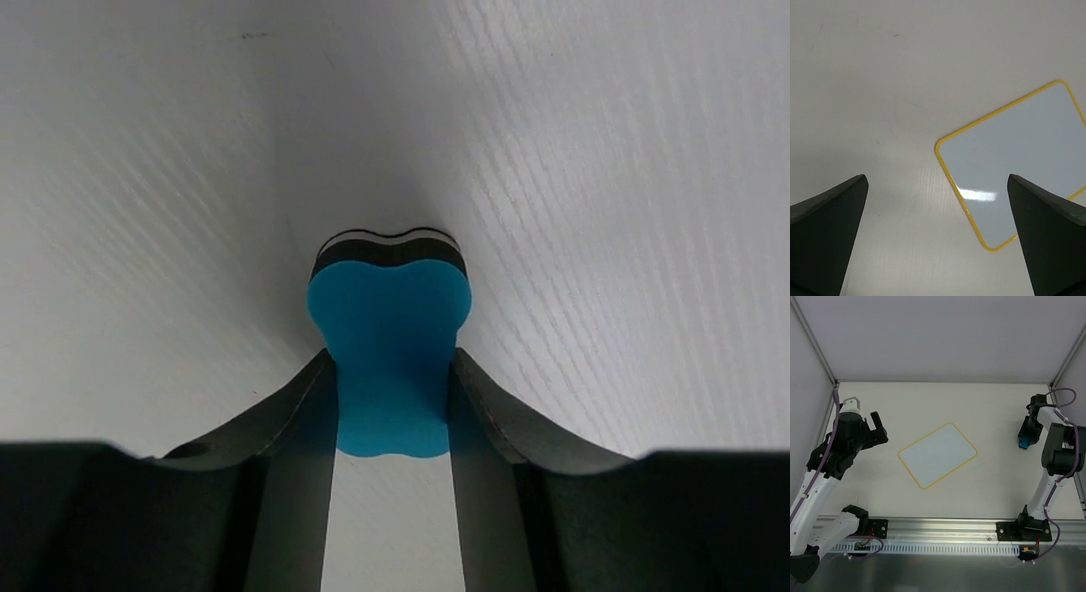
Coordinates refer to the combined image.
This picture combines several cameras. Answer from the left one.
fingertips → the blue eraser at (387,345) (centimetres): 2.6
